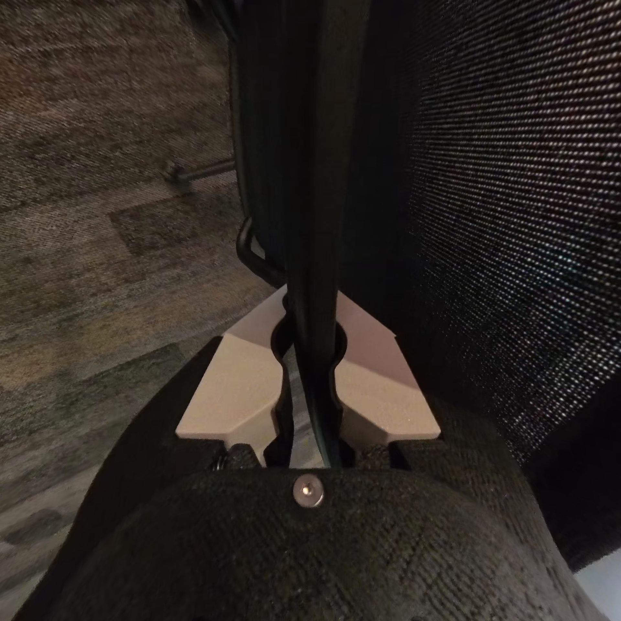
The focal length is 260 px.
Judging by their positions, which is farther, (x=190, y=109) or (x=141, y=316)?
(x=141, y=316)

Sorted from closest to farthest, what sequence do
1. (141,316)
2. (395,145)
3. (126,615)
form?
(126,615) < (395,145) < (141,316)

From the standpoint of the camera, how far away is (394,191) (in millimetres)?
145

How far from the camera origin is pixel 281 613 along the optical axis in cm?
3.7

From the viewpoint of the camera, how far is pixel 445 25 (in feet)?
0.319

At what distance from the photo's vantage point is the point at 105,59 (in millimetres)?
609

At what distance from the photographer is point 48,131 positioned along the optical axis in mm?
623

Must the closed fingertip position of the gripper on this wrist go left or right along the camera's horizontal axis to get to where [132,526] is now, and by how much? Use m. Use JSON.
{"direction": "left", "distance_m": 0.031}

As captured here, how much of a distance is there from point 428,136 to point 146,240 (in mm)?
925

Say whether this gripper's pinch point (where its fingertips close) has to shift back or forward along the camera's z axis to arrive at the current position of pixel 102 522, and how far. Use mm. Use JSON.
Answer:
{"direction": "back", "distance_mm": 104}

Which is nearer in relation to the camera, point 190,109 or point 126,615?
point 126,615

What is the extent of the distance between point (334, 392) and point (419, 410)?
23 millimetres

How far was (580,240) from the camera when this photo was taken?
5.7 centimetres

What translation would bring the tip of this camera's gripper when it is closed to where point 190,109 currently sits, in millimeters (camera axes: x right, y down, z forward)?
(-333, -544, 570)

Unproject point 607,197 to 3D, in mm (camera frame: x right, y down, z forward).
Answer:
(59, -22, 52)

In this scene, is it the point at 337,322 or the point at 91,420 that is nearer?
the point at 337,322

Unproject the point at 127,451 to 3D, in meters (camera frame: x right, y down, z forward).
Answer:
(-0.043, 0.033, 0.061)

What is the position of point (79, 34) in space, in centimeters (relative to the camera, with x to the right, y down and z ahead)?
(-51.0, -60.9, 57.6)

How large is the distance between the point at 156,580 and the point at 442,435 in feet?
0.202

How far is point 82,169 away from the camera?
0.682m

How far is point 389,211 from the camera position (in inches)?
5.93

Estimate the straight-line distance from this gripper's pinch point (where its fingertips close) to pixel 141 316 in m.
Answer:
0.991

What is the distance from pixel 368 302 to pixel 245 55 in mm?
212

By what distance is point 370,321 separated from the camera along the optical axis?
10.4 centimetres

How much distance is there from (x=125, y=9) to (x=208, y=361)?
0.941m

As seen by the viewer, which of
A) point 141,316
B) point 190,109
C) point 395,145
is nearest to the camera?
point 395,145
